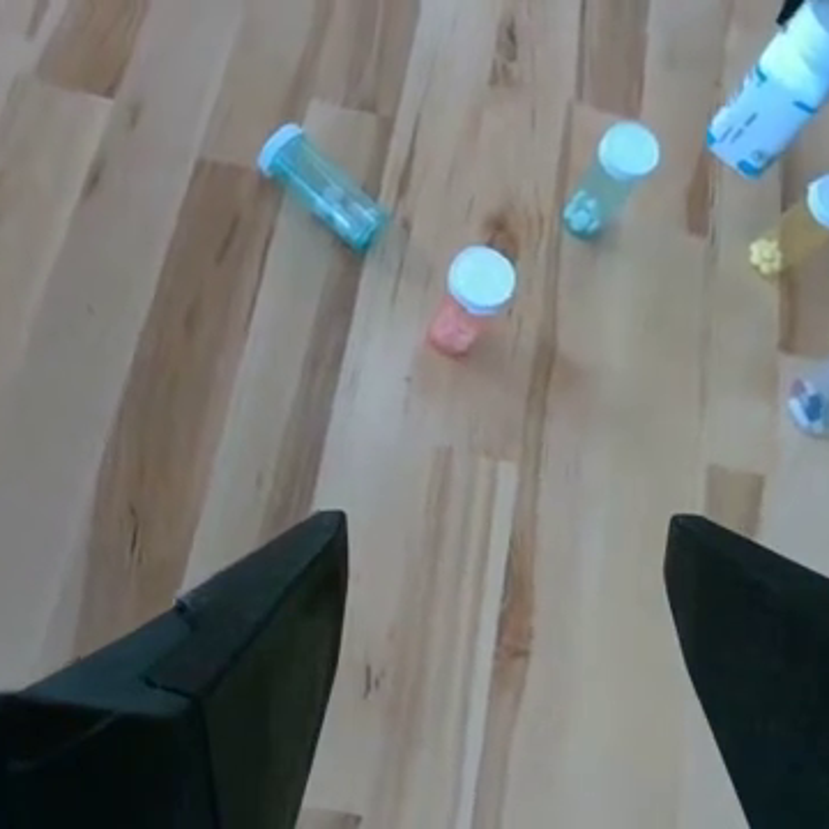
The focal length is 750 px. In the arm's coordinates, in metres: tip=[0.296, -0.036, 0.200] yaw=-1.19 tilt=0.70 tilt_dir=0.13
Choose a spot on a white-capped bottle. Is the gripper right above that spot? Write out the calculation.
White-capped bottle: pixel (825, 44)
Where the gripper would land: (374, 629)
Offset right in the picture ≈ 0.185 m
Offset up in the picture ≈ 0.249 m
Picture right, in the arm's axes = (cos(yaw), sin(yaw)) = (cos(-1.19), sin(-1.19)) = (0.372, -0.928)
Picture up, in the arm's axes = (-sin(yaw), cos(yaw)) = (0.928, 0.372)
Move = offset right × picture right + offset up × picture up = 0.185 × (0.372, -0.928) + 0.249 × (0.928, 0.372) = (0.300, -0.079) m
Goal = tip + move = (0.296, -0.036) + (0.300, -0.079) = (0.596, -0.115) m
Length of the move = √(0.300² + (-0.079)²) = 0.310 m
Lined up (within 0.02 m)? 0.310 ≥ 0.02, so no
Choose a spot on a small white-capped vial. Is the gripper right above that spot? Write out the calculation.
Small white-capped vial: pixel (625, 162)
Where the gripper would land: (374, 629)
Offset right in the picture ≈ 0.100 m
Offset up in the picture ≈ 0.199 m
Picture right, in the arm's axes = (cos(yaw), sin(yaw)) = (cos(-1.19), sin(-1.19)) = (0.372, -0.928)
Picture up, in the arm's axes = (-sin(yaw), cos(yaw)) = (0.928, 0.372)
Move = offset right × picture right + offset up × picture up = 0.100 × (0.372, -0.928) + 0.199 × (0.928, 0.372) = (0.222, -0.019) m
Goal = tip + move = (0.296, -0.036) + (0.222, -0.019) = (0.518, -0.055) m
Length of the move = √(0.222² + (-0.019)²) = 0.223 m
Lined up (within 0.02 m)? 0.223 ≥ 0.02, so no
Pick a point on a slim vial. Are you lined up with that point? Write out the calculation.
Slim vial: pixel (293, 162)
Where the gripper would land: (374, 629)
Offset right in the picture ≈ -0.046 m
Offset up in the picture ≈ 0.207 m
Picture right, in the arm's axes = (cos(yaw), sin(yaw)) = (cos(-1.19), sin(-1.19)) = (0.372, -0.928)
Picture up, in the arm's axes = (-sin(yaw), cos(yaw)) = (0.928, 0.372)
Move = offset right × picture right + offset up × picture up = -0.046 × (0.372, -0.928) + 0.207 × (0.928, 0.372) = (0.175, 0.120) m
Goal = tip + move = (0.296, -0.036) + (0.175, 0.120) = (0.471, 0.084) m
Length of the move = √(0.175² + 0.120²) = 0.212 m
Lined up (within 0.02 m)? 0.212 ≥ 0.02, so no
